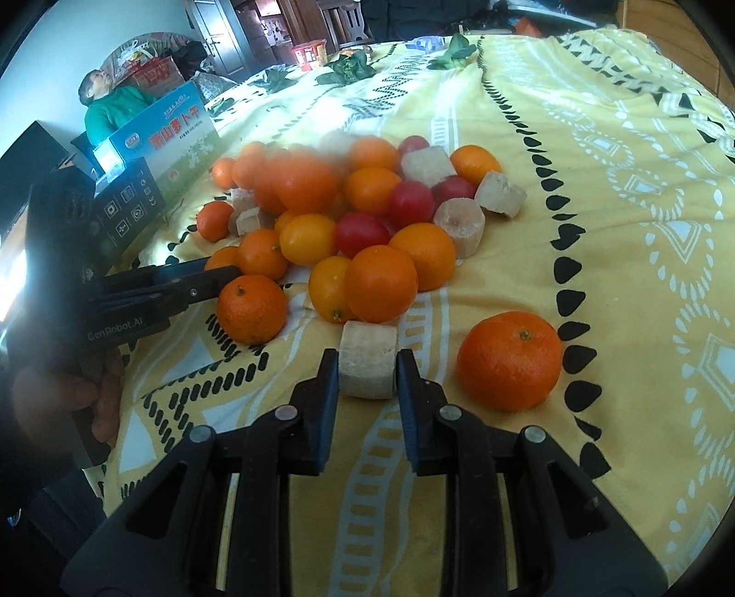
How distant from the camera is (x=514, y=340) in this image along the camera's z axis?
0.311 feet

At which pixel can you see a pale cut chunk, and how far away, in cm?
(368,365), 11.0 cm

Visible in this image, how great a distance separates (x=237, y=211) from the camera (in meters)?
0.229

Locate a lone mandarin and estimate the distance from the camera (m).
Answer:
(510,361), 0.092 m

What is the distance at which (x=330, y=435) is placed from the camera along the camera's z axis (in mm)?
85

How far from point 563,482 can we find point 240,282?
0.168m

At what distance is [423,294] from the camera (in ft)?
0.482

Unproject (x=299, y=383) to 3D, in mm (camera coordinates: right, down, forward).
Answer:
(-23, 33, 95)

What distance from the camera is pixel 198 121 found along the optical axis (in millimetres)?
327

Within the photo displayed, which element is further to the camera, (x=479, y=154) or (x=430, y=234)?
(x=479, y=154)

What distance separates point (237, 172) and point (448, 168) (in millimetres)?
191

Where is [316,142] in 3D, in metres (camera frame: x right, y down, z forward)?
(-0.057, -0.184, 0.309)

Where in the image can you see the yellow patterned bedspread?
[620,193]

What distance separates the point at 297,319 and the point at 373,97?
0.413 metres

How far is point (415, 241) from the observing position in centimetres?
13.9

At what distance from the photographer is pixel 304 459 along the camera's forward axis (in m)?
0.065

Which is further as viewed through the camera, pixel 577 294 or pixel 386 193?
pixel 386 193

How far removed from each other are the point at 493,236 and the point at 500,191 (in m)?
0.029

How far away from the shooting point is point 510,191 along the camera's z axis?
5.80 inches

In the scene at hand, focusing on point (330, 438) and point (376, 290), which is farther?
point (376, 290)
